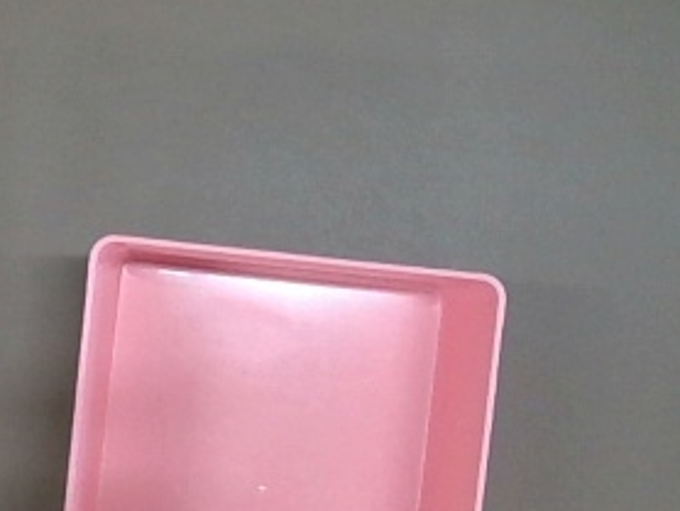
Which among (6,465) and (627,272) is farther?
(627,272)

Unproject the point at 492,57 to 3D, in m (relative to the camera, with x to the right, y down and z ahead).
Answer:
(0.101, -0.133, 0.666)

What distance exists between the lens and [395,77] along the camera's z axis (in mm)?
656

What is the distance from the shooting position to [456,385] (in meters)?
0.62

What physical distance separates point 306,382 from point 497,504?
0.16m

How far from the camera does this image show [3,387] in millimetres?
611

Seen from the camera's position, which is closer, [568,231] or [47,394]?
[47,394]

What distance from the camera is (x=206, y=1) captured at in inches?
25.12

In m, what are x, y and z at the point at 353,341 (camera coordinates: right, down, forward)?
(0.008, 0.058, 0.647)

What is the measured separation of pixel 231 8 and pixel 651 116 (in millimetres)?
295

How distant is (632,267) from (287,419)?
25.7 centimetres

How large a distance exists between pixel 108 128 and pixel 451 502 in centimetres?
32.9

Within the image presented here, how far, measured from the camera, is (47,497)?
61.3 centimetres

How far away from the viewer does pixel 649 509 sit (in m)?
0.68

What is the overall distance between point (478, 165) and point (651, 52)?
0.14 metres

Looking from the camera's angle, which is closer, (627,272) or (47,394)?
(47,394)

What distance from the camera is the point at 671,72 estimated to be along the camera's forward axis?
0.68 meters

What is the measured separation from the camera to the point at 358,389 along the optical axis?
0.65 meters

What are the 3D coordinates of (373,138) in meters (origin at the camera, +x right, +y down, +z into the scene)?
(0.020, -0.079, 0.652)

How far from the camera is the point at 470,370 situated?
59.1 centimetres

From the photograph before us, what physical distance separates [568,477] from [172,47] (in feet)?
1.30
